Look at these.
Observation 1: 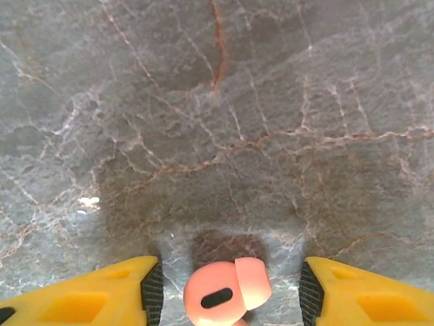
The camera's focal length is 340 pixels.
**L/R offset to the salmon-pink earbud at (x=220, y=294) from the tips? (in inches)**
0.1 inches to the left

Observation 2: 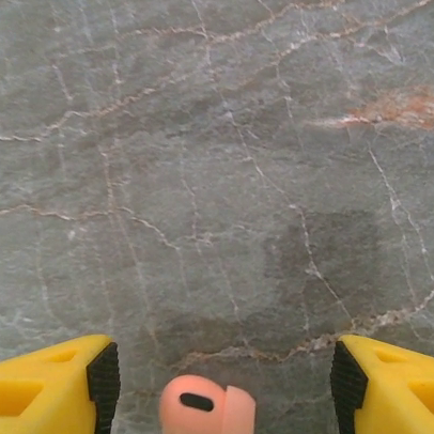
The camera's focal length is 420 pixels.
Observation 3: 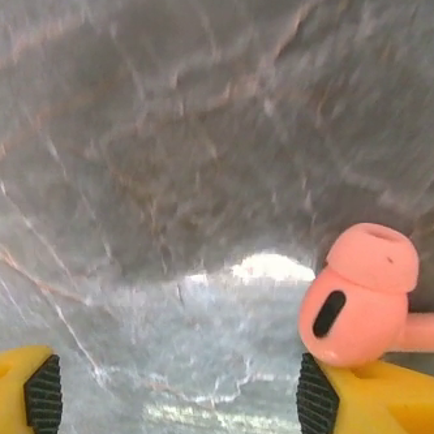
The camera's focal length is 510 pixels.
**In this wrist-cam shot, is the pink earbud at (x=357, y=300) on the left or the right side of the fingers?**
right

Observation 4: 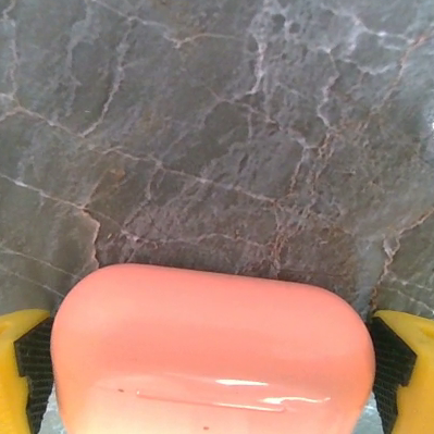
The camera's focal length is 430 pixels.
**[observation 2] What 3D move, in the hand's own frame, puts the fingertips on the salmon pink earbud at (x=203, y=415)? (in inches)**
0.2 inches to the left / 0.4 inches down / 0.3 inches back

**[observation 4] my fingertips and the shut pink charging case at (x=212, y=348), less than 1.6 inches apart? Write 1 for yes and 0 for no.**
1

